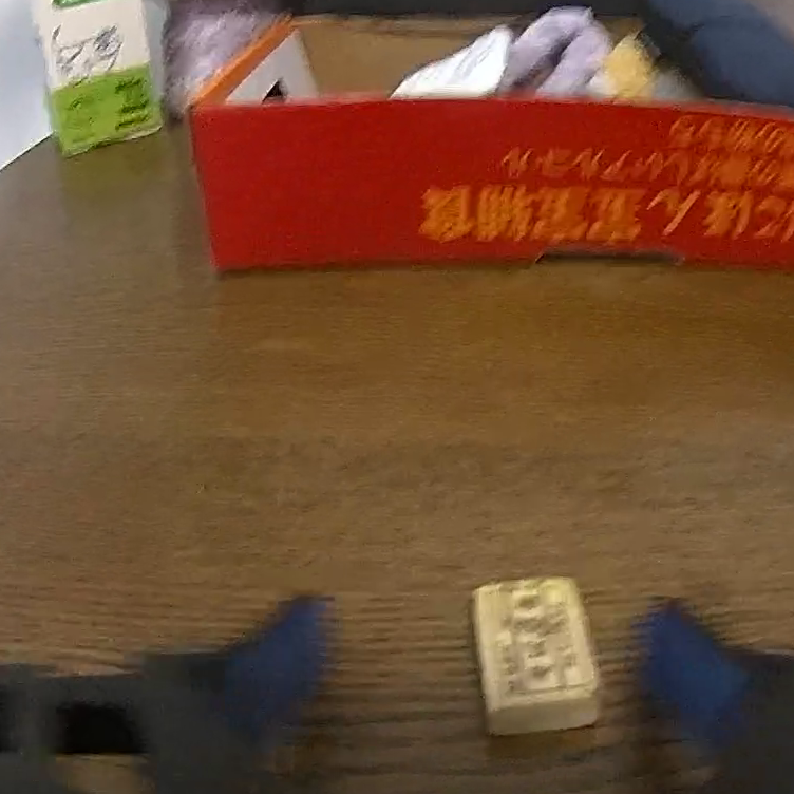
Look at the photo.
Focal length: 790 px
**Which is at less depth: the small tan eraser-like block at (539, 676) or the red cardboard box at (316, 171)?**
small tan eraser-like block

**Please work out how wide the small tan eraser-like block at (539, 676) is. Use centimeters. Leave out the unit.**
2.2

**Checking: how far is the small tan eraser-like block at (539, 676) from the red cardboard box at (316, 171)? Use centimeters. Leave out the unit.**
20.8

